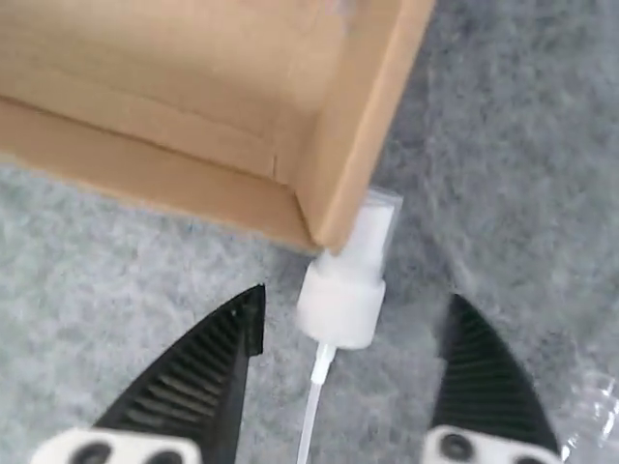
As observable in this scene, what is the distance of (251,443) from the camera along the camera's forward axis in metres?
0.141

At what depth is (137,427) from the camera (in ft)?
0.251

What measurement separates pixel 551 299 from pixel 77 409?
0.150 meters

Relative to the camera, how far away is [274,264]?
5.15 inches

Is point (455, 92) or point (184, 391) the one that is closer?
point (184, 391)

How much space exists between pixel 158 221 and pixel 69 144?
0.040m

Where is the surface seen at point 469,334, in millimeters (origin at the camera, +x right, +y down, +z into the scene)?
(38, 26, 110)

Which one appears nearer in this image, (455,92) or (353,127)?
(353,127)

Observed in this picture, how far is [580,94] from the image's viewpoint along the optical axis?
0.121m

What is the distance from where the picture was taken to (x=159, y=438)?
0.074 meters

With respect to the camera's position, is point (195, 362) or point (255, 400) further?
point (255, 400)

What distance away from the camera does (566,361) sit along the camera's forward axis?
13.6cm

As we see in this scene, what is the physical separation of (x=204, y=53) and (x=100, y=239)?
0.201 ft

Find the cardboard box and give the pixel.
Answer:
(358, 126)

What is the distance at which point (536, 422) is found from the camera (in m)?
0.083

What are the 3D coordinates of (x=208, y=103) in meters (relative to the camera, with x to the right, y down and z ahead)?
(-0.030, -0.036, 0.121)

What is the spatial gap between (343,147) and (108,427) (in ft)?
0.211

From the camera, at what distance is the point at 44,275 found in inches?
5.11
